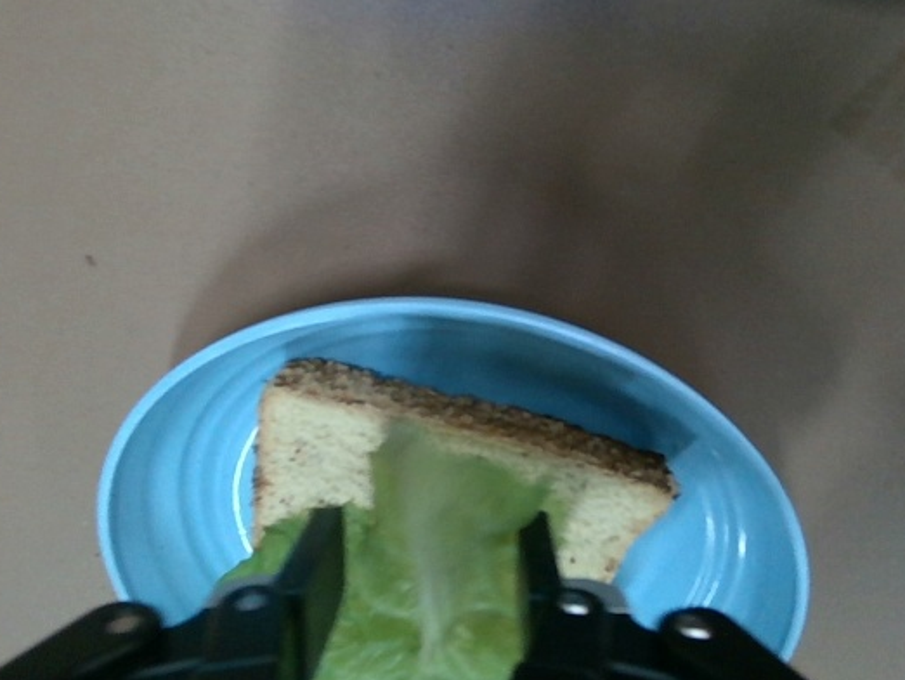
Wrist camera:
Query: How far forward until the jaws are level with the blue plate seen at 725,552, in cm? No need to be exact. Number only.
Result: 2
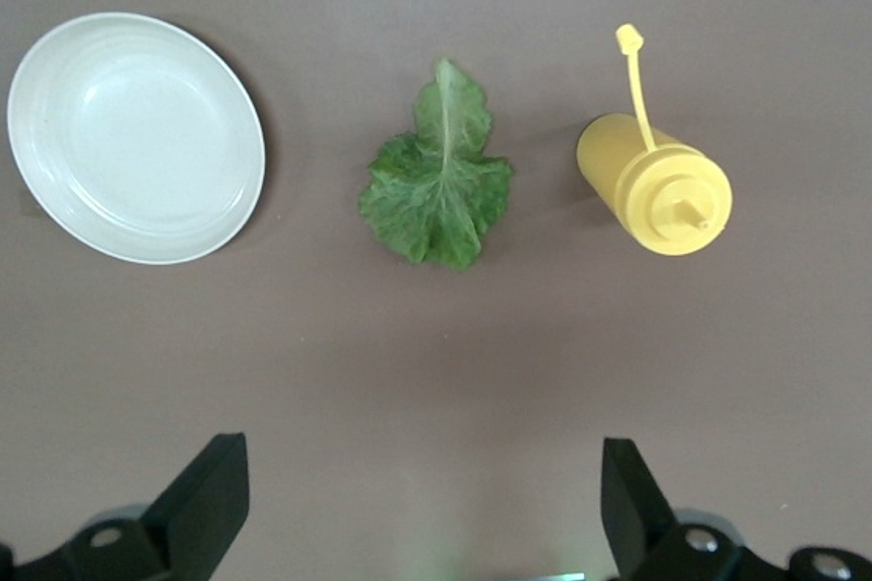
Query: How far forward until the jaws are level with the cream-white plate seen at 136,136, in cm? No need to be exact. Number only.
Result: 34
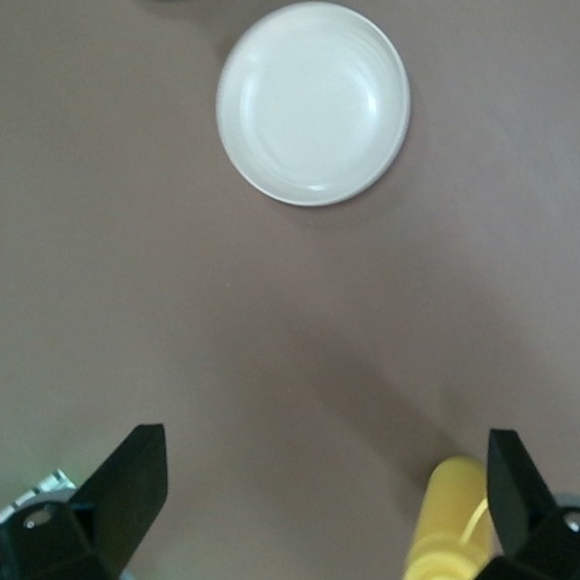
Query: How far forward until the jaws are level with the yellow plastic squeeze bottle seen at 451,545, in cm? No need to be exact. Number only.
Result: 22
